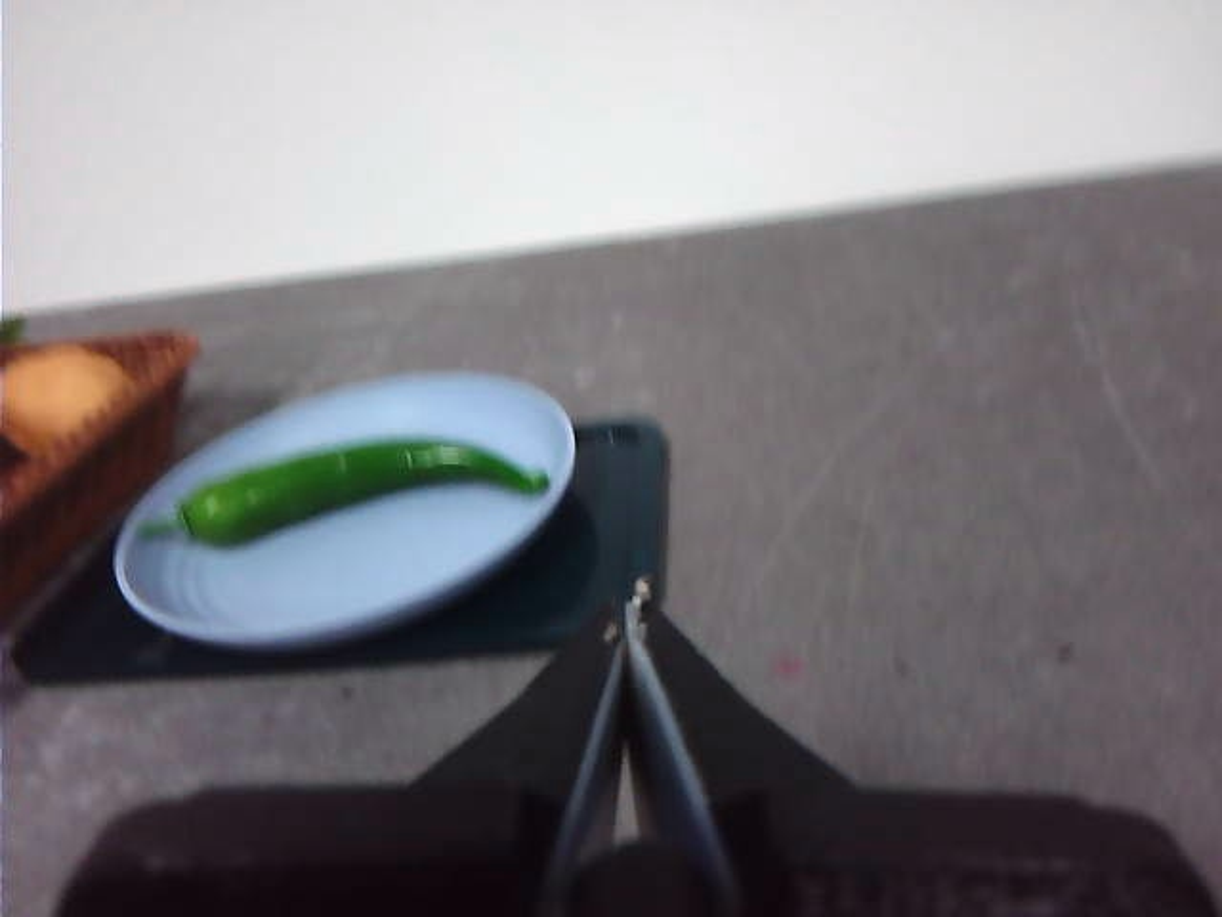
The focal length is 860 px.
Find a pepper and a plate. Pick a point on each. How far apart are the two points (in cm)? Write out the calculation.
Pepper: pixel (346, 484), depth ≈ 40.0 cm
Plate: pixel (384, 562), depth ≈ 37.4 cm
Difference across the image ≈ 4.1 cm
Depth difference = 40.0 − 37.4 = 2.6 cm
Distance = √(difference across the image² + depth difference²) = √(4.1² + 2.6²) = 4.9 cm
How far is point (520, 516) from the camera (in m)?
0.378
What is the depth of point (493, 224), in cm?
74.9
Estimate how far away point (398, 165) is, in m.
0.725
